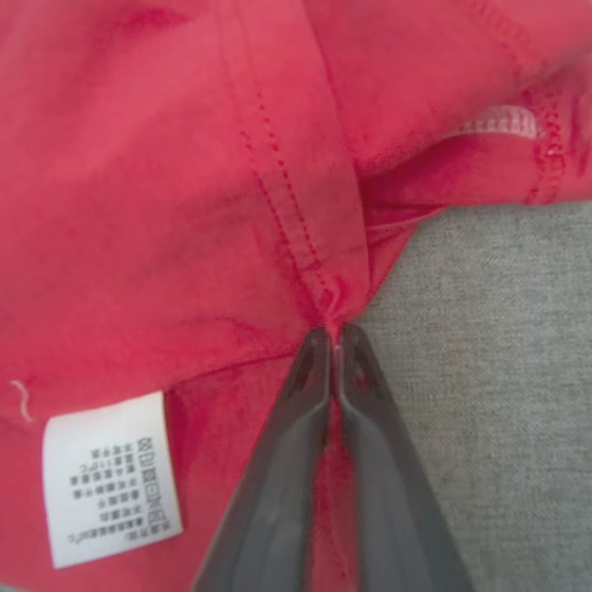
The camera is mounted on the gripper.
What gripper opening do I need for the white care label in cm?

2.9

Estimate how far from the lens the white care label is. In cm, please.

9.4

